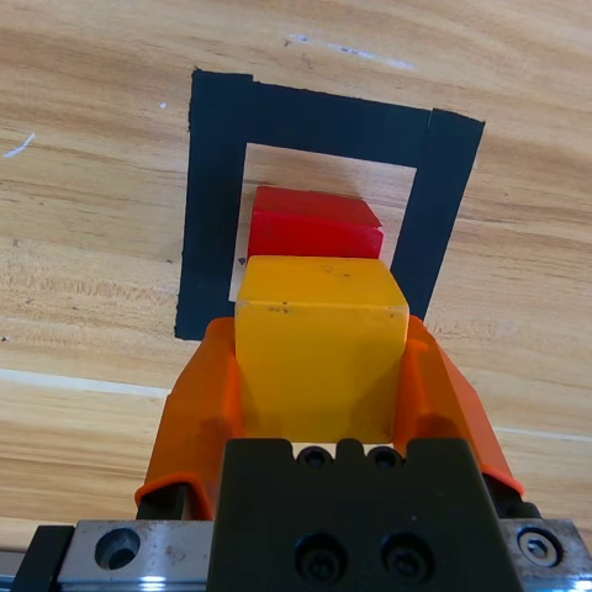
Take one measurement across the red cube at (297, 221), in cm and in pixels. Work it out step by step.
Physical size ≈ 3.9 cm
Endpoints: (252, 221), (379, 223)
Size in the image = sqrt((379 - 252)^2 + (223 - 221)^2) = 127 px
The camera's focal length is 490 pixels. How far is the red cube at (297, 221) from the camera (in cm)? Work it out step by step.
Depth = focal length * physical size / size in the image = 490 * 3.9 / 127 = 15.0 cm
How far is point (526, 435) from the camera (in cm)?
23.2
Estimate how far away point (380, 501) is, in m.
0.07
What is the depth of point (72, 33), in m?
0.15
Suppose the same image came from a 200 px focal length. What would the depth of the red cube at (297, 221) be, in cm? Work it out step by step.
Depth = focal length * physical size / size in the image = 200 * 3.9 / 127 = 6.1 cm
